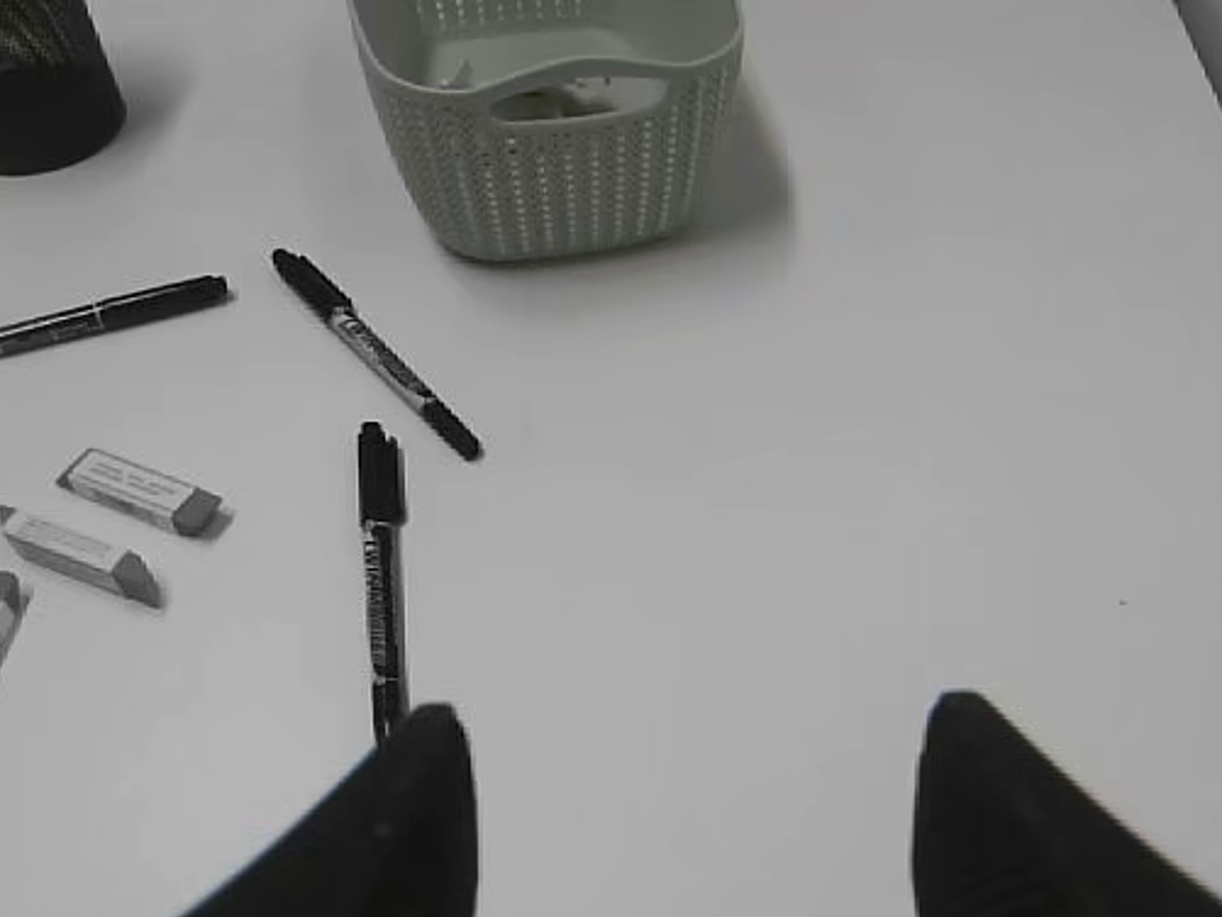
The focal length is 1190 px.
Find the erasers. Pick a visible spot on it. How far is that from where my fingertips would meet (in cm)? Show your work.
Where the fingertips would meet: pixel (702, 790), depth ≈ 12.1 cm
Erasers: pixel (140, 488), depth ≈ 42.2 cm
Ahead = object depth − fingertip depth = 42.2 − 12.1 = 30.1 cm
Right of the fingertips ≈ -20.0 cm
Down from the fingertips ≈ -4.3 cm
Distance = √(ahead² + right² + down²) = √(30.1² + (-20.0)² + (-4.3)²) = 36.4 cm
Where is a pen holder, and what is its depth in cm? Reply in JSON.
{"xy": [25, 84], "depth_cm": 51.8}
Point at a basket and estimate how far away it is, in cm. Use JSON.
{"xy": [664, 147], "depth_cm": 47.5}
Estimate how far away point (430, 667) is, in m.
0.395
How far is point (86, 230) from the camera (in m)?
0.520
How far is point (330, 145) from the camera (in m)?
0.560
